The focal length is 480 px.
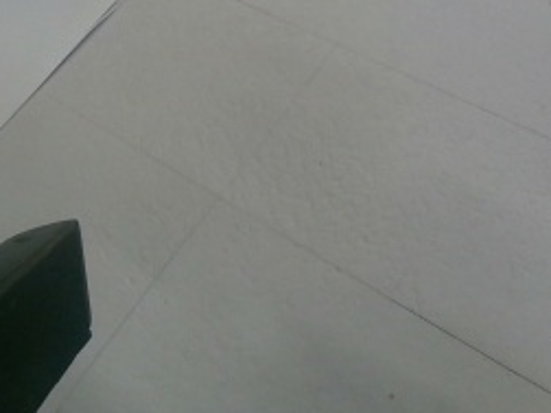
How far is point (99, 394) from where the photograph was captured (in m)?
0.161

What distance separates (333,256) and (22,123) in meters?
0.148

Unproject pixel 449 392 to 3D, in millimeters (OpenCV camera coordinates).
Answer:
(57, 61, 155)

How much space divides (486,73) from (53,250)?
194 mm

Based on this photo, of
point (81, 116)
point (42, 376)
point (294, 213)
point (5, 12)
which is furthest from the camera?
point (5, 12)

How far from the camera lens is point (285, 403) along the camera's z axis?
6.16 inches

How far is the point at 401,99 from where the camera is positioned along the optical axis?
20.4cm

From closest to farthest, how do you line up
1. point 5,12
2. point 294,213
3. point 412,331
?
point 412,331
point 294,213
point 5,12

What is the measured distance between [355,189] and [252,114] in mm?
55

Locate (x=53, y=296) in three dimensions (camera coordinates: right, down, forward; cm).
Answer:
(-3.7, 1.5, 7.9)

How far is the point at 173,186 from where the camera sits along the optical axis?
0.192 metres

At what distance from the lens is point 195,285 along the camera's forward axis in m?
0.175

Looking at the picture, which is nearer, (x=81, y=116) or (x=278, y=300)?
(x=278, y=300)

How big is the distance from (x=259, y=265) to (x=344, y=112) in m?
0.076

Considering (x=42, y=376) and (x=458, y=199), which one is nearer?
(x=42, y=376)

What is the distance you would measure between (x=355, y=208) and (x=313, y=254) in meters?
0.025

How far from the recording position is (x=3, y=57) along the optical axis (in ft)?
0.742

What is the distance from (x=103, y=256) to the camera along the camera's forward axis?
0.596 feet

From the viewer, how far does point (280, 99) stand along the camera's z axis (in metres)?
0.207

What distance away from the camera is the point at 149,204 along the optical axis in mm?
190

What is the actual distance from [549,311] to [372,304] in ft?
0.200

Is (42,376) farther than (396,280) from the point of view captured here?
No

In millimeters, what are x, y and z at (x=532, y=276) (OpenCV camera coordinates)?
(92, 25, 169)
